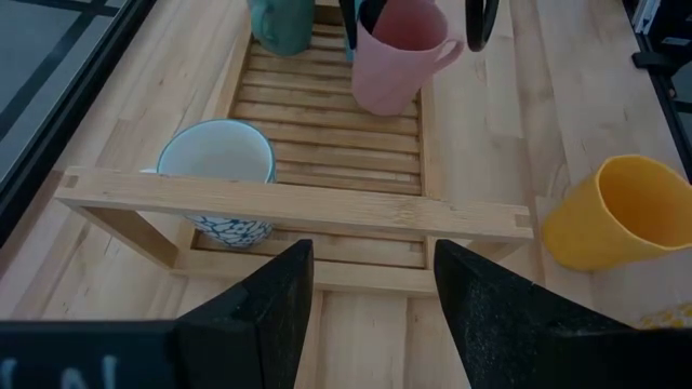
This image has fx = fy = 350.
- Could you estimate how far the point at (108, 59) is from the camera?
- 43 centimeters
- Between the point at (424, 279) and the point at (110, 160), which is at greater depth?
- The point at (110, 160)
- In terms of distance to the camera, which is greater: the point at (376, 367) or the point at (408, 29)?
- The point at (408, 29)
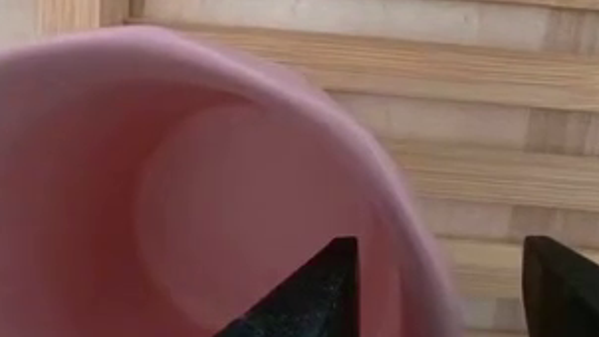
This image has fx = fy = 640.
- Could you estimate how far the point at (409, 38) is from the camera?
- 17 centimeters
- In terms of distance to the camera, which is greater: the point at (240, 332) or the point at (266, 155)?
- The point at (266, 155)
